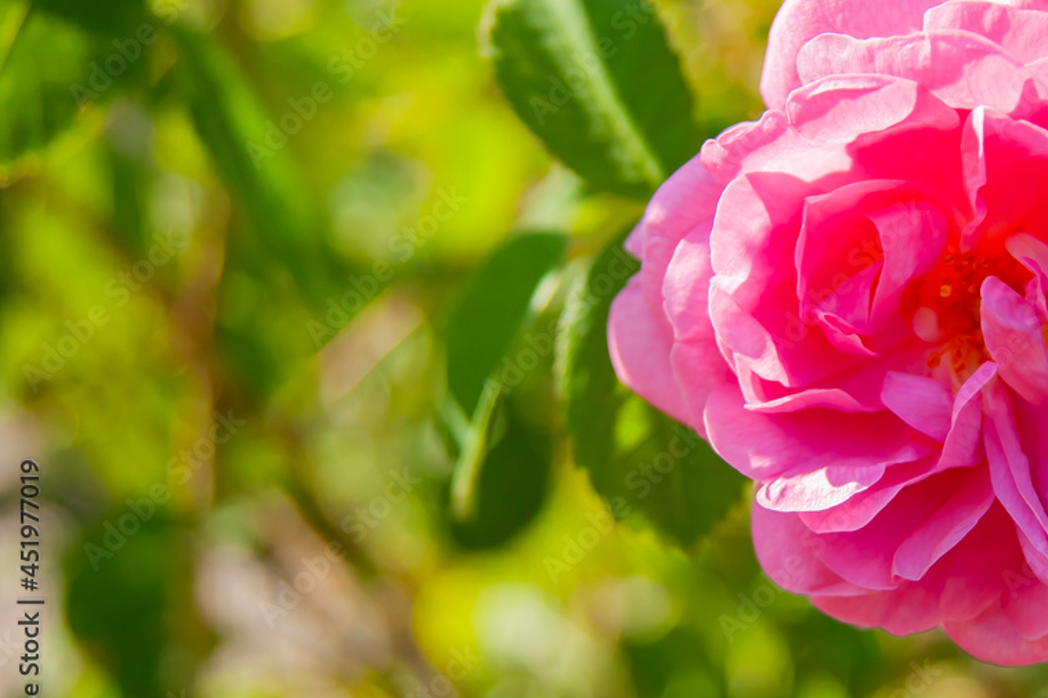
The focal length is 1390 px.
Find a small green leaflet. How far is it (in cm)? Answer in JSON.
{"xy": [632, 425], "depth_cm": 14.8}
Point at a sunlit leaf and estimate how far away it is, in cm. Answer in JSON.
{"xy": [252, 161], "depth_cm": 17.9}
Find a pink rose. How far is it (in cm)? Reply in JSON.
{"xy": [990, 306], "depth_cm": 12.1}
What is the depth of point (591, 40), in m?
0.154
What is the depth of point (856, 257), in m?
0.131
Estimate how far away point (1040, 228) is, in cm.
12.8
